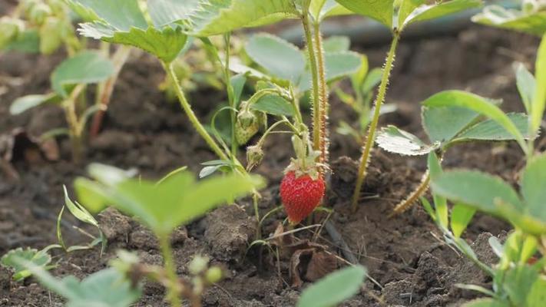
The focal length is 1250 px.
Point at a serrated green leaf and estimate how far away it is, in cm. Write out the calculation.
Position in the image: (474, 107)
Edges: (435, 94), (522, 135)
Apparent size = sqrt((522 - 435)**2 + (135 - 94)**2) = 96 px
Real size ~ 4.6 cm
Distance from the camera = focal length * real size / apparent size = 1250 * 4.6 / 96 = 59.9 cm
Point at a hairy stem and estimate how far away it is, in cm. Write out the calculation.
Position in the image: (375, 119)
Edges: (352, 208), (397, 33)
Apparent size = sqrt((397 - 352)**2 + (208 - 33)**2) = 181 px
Real size ~ 10.6 cm
Distance from the camera = focal length * real size / apparent size = 1250 * 10.6 / 181 = 73.2 cm
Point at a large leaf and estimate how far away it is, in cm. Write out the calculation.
Position in the image: (173, 197)
Edges: (92, 205), (261, 183)
Apparent size = sqrt((261 - 92)**2 + (205 - 183)**2) = 170 px
Real size ~ 7.0 cm
Distance from the camera = focal length * real size / apparent size = 1250 * 7.0 / 170 = 51.5 cm
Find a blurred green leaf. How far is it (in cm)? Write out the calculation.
Position in the image: (476, 190)
Edges: (431, 180), (521, 201)
Apparent size = sqrt((521 - 431)**2 + (201 - 180)**2) = 92 px
Real size ~ 4.0 cm
Distance from the camera = focal length * real size / apparent size = 1250 * 4.0 / 92 = 54.3 cm
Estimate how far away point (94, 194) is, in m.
0.52
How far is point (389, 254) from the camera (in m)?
0.75
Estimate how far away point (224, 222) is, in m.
0.73
